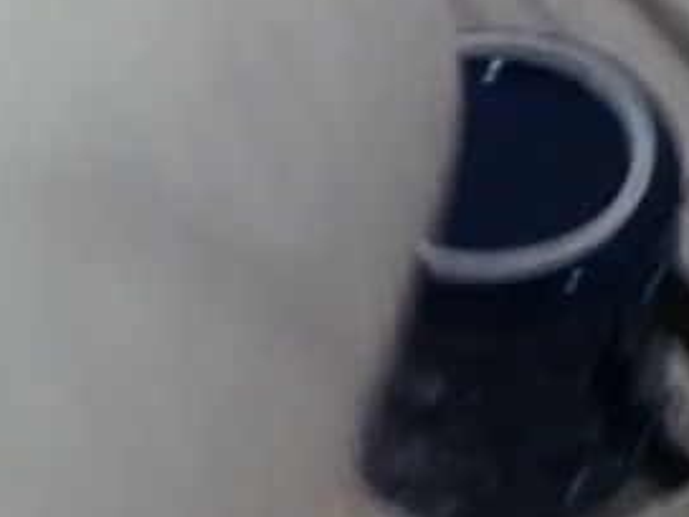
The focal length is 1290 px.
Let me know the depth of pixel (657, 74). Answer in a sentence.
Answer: The camera sees pixel (657, 74) at a depth of 0.430 m.
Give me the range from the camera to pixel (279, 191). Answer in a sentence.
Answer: In camera coordinates, pixel (279, 191) has a depth of 0.108 m.
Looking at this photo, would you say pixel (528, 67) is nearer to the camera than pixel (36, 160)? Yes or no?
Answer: No.
